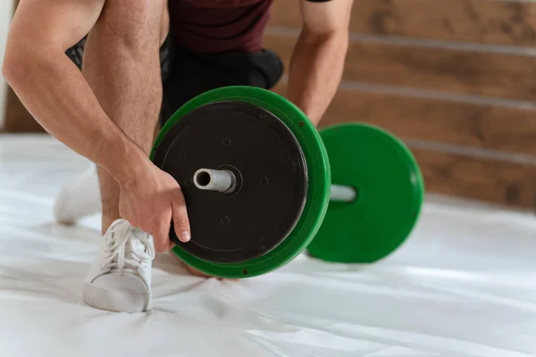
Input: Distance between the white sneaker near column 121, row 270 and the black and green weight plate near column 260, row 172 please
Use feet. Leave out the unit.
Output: 0.9
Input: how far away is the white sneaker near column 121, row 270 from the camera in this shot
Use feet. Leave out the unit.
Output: 5.2
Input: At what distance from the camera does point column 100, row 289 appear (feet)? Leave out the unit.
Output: 5.1
